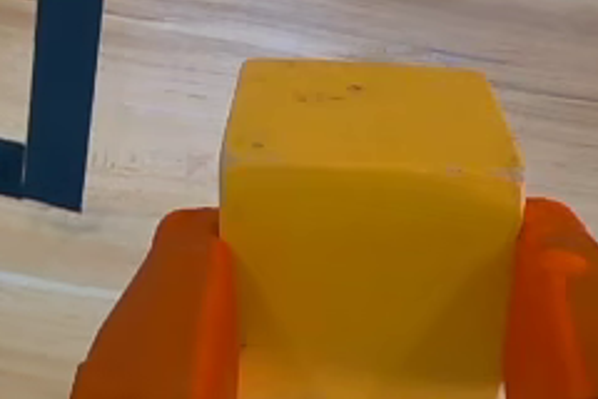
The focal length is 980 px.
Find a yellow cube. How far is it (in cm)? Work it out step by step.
Position in the image: (367, 173)
Edges: (219, 229), (513, 241)
Apparent size = sqrt((513 - 219)^2 + (241 - 229)^2) = 294 px
Actual size ≈ 4.0 cm
Distance = focal length * actual size / apparent size = 980 * 4.0 / 294 = 13.3 cm
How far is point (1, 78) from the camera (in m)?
0.306
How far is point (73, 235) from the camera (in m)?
0.326
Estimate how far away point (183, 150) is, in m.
0.313
